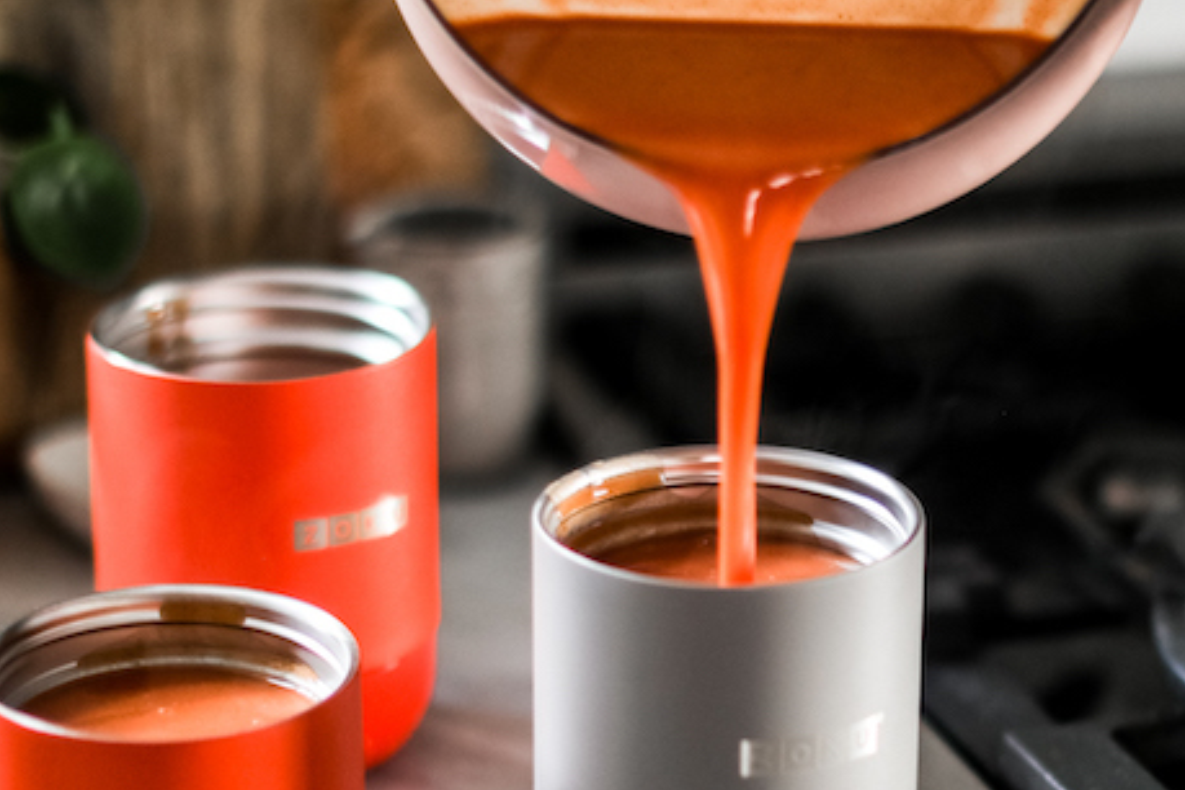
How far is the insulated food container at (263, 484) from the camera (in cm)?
80.7
